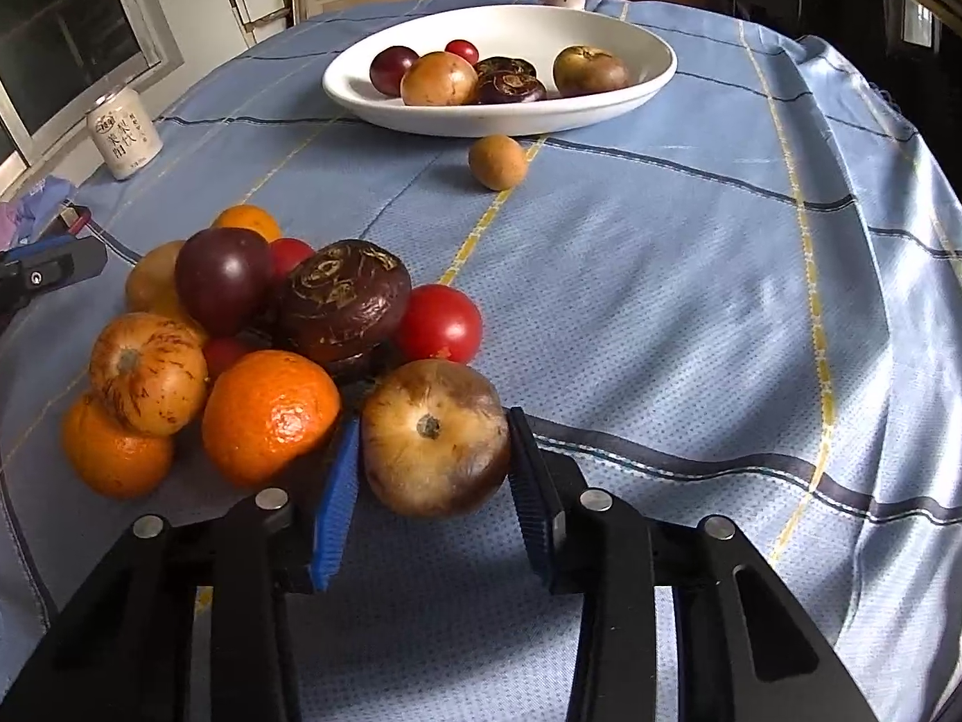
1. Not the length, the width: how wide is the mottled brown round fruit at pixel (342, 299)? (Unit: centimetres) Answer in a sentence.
A grasp on the mottled brown round fruit at pixel (342, 299) requires a jaw opening of about 4.1 cm.
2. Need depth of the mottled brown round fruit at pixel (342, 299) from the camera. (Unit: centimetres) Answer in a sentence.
Seen from the camera, the mottled brown round fruit at pixel (342, 299) lies at a depth of 11.6 cm.
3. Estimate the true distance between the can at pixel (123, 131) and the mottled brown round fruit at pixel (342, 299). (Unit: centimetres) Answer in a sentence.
The can at pixel (123, 131) and the mottled brown round fruit at pixel (342, 299) are 37.7 cm apart.
